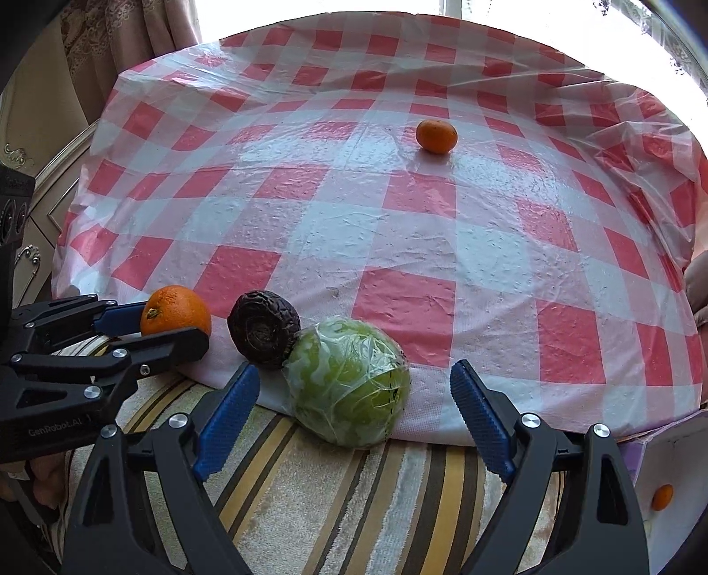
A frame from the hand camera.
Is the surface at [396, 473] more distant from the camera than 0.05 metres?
Yes.

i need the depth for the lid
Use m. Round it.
I don't see any lid in this image.

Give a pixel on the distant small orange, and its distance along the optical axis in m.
[437, 136], 0.22 metres

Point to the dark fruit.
[264, 328]

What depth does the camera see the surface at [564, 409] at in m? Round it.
The surface at [564, 409] sits about 0.11 metres away.

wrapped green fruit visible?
Yes.

